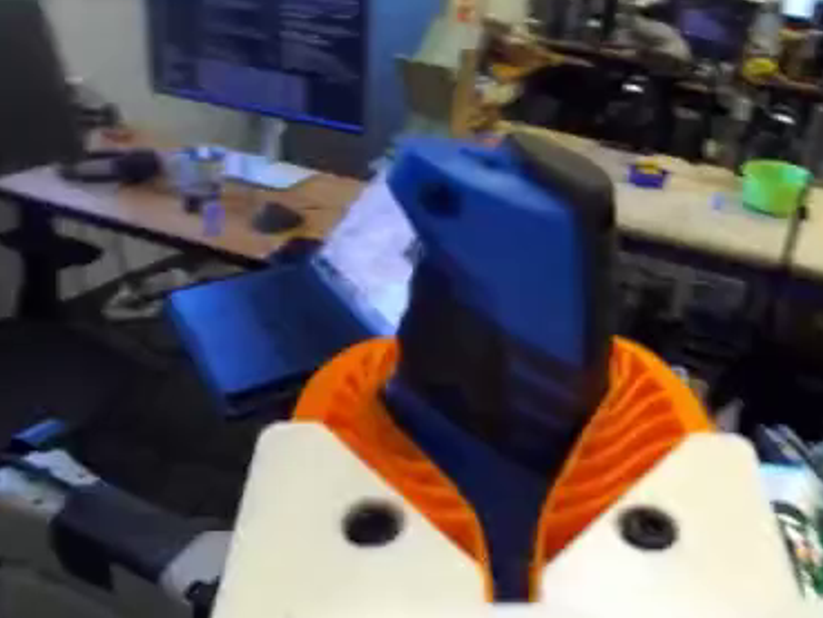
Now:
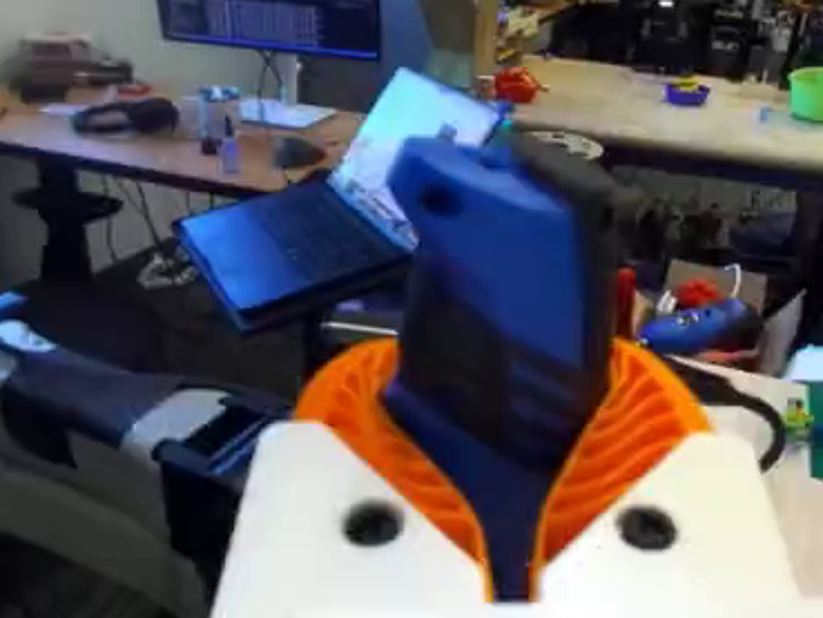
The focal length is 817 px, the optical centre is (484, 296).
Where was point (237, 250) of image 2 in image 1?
[222, 329]
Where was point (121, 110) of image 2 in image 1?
[107, 160]
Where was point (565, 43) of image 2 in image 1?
[537, 103]
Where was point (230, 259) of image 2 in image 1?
[216, 338]
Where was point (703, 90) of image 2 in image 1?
[663, 173]
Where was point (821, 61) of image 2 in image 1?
[774, 156]
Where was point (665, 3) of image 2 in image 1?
[632, 87]
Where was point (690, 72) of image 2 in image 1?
[652, 150]
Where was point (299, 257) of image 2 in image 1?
[278, 338]
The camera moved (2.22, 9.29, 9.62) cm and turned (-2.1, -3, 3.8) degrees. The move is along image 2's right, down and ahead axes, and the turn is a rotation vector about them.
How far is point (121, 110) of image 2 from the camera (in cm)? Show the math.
Same point in image 1: (107, 160)
Lens distortion: small
Without the rotation = (107, 160) rotated by (2.1, 3, -3.8) degrees = (147, 156)
Parallax in y = 156 − 110 = 46 px
Pixels from centre = 156 − 296 = -140 px
Depth = (focal length × move down − pixels from centre × move ahead) / parallax = (817 × 9.29 − (-140) × 9.62) / 46 = (7589.93 − (-1346.8)) / 46 = 8936.73 / 46 = 194.3 cm
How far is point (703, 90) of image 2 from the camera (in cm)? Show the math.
Same point in image 1: (663, 173)
Lens distortion: small
Without the rotation = (663, 173) rotated by (2.1, 3, -3.8) degrees = (700, 127)
Parallax in y = 127 − 90 = 37 px
Pixels from centre = 127 − 296 = -169 px
Depth = (focal length × move down − pixels from centre × move ahead) / parallax = (817 × 9.29 − (-169) × 9.62) / 37 = (7589.93 − (-1625.78)) / 37 = 9215.71 / 37 = 249.1 cm
